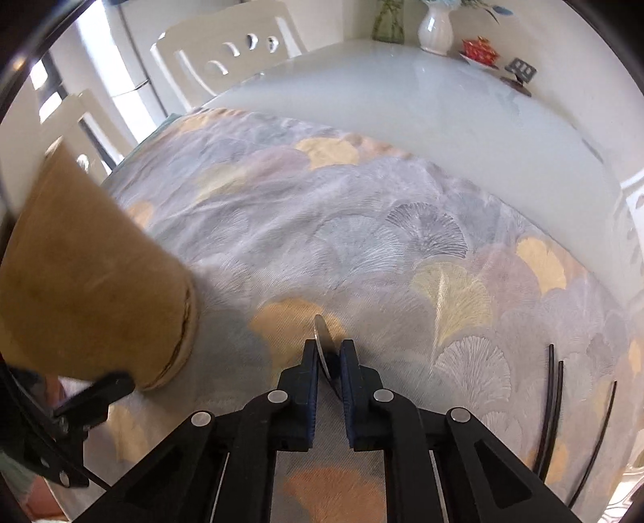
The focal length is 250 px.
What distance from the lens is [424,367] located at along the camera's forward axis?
0.12 meters

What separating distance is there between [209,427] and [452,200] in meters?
0.19

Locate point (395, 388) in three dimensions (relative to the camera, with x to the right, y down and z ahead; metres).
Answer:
(0.037, 0.053, 0.117)

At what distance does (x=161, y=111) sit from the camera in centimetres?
59.4

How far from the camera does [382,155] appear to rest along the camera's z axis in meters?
0.18

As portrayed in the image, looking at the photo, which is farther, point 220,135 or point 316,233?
point 220,135

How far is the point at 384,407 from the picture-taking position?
0.235 feet

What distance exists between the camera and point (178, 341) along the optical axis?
118mm

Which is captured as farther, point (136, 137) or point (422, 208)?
point (136, 137)

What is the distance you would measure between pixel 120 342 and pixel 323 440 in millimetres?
107

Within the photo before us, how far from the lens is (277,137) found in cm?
19.6

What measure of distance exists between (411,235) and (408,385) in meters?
0.09

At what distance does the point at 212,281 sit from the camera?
0.478 ft

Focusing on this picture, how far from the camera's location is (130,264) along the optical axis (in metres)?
0.08

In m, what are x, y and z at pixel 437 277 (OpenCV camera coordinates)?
(0.068, -0.005, 0.137)

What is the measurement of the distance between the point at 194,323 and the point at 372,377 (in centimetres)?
10.5

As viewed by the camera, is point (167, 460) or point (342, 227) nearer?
point (167, 460)

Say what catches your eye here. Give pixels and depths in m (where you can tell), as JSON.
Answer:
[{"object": "white vase", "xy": [434, 28]}, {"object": "metal utensil", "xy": [320, 336], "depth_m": 0.122}, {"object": "glossy white tabletop", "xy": [402, 105], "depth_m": 0.228}, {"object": "pot", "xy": [93, 281]}]
